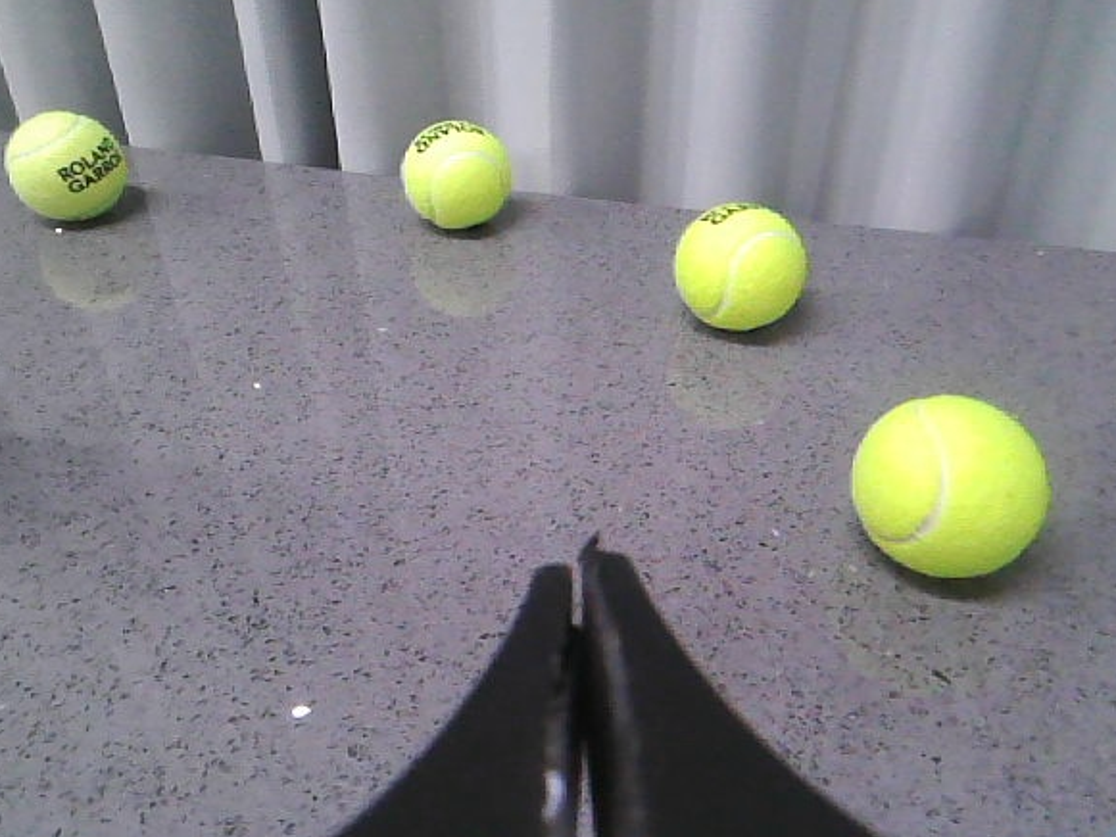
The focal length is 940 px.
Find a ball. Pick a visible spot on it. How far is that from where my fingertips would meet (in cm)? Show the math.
Where the fingertips would meet: at (585, 628), depth ≈ 11.7 cm
Ball: at (949, 480), depth ≈ 32.3 cm
Ahead = object depth - fingertip depth = 32.3 - 11.7 = 20.6 cm
Right of the fingertips ≈ 12.6 cm
Down from the fingertips ≈ 0.5 cm
Total distance = √(ahead² + right² + down²) = √(20.6² + 12.6² + 0.5²) = 24.2 cm
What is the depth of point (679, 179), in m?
0.65
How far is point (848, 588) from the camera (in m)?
0.34
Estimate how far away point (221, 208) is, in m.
0.64
